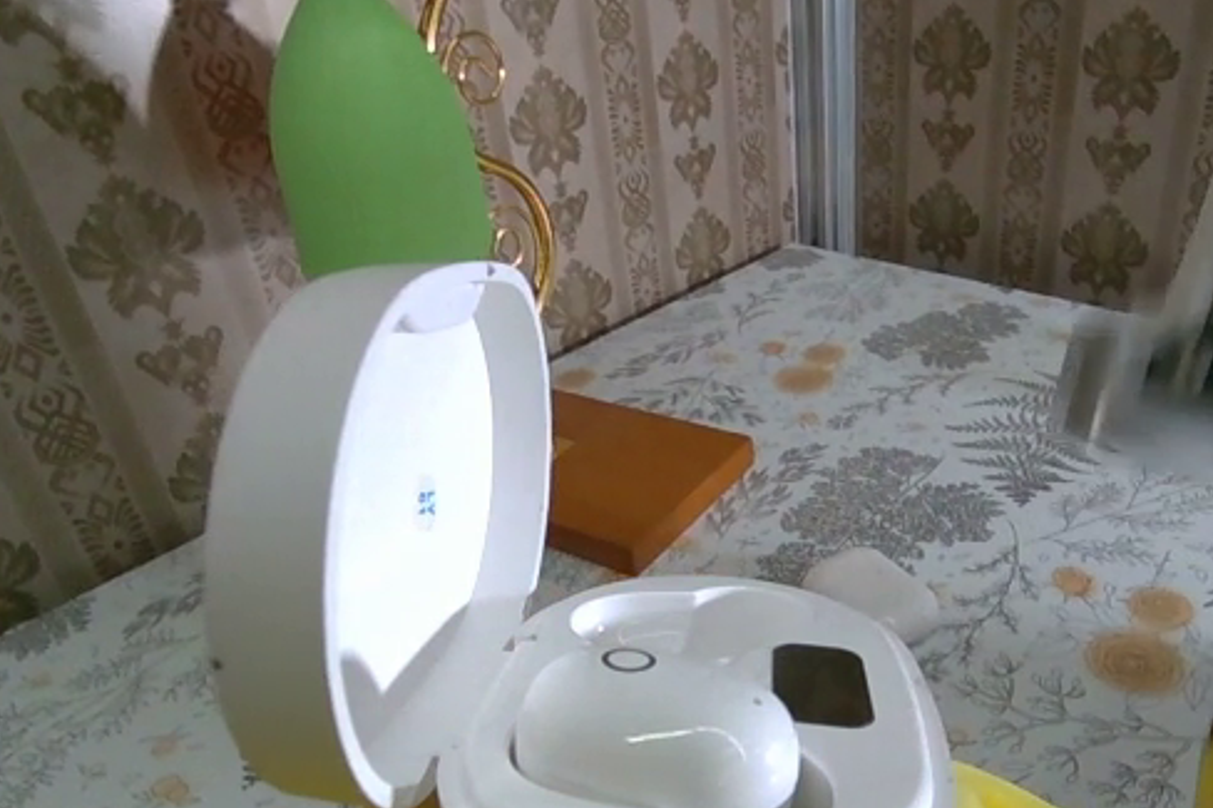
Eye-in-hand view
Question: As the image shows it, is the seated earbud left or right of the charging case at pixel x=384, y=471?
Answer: right

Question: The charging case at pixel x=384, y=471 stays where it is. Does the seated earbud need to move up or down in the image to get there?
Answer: up

